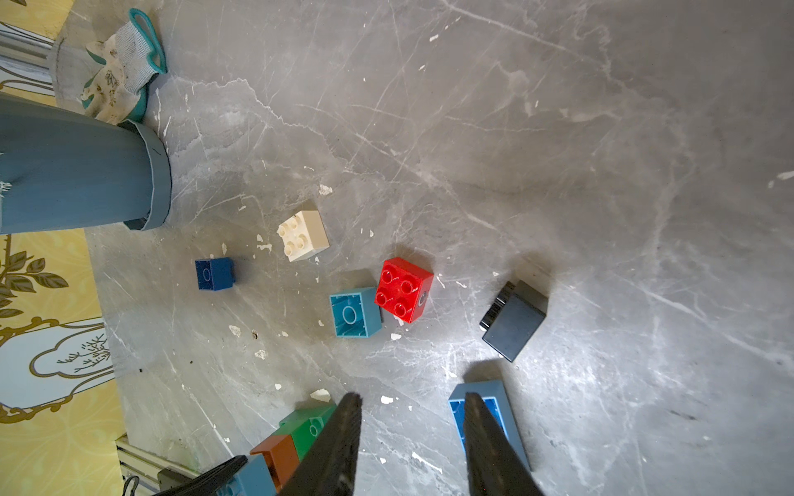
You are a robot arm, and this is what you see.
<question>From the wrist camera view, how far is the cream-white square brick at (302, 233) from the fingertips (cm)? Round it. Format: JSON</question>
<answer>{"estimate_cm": 17}</answer>
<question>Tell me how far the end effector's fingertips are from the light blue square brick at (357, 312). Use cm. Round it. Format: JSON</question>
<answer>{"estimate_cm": 12}</answer>
